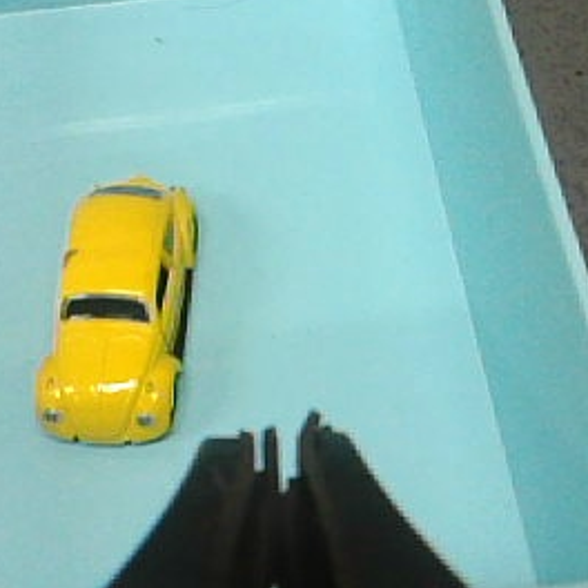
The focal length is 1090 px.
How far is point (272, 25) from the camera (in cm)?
47.7
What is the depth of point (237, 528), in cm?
9.9
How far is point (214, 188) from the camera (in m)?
0.432
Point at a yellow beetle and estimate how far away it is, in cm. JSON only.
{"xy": [105, 381], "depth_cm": 35.7}
